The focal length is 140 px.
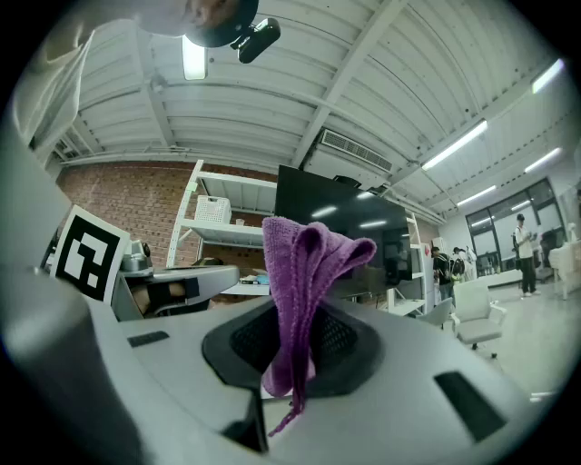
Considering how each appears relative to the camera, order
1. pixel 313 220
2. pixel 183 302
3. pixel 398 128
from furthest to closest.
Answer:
1. pixel 398 128
2. pixel 313 220
3. pixel 183 302

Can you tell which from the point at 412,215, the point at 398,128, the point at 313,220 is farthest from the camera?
the point at 412,215

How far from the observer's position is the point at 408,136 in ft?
4.573

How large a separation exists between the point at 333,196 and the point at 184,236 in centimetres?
112.9

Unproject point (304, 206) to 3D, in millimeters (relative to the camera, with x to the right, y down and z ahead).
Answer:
(54, -120, 695)

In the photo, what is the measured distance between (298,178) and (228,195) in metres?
0.903

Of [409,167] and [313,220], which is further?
[409,167]

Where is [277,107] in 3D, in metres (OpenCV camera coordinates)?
(-0.194, -1.426, 1.279)

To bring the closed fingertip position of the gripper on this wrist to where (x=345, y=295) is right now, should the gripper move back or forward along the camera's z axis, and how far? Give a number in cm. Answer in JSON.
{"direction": "forward", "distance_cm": 58.5}

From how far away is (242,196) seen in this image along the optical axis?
1.329m

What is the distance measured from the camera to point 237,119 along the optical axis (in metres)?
1.388

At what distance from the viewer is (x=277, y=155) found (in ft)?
6.581

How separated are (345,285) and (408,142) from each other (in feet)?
7.520

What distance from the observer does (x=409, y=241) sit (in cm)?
103.1

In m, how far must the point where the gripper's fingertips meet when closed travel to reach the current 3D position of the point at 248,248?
1.529

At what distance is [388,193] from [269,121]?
2.393m

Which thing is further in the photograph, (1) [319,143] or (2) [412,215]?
(2) [412,215]

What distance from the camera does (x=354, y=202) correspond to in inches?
33.01

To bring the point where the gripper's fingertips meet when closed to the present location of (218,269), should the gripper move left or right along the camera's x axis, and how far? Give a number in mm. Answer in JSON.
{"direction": "left", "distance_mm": 78}

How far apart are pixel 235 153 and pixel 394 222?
90.79 inches

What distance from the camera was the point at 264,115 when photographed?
1376 millimetres

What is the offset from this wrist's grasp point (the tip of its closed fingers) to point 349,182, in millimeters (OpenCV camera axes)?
(427, -413, 853)

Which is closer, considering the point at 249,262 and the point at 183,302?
the point at 183,302

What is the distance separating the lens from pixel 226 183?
3.630 feet

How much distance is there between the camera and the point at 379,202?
0.951 metres

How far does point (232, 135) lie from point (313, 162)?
1208mm

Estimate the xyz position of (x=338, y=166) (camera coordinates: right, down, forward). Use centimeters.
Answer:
(62.3, -89.4, 178.9)
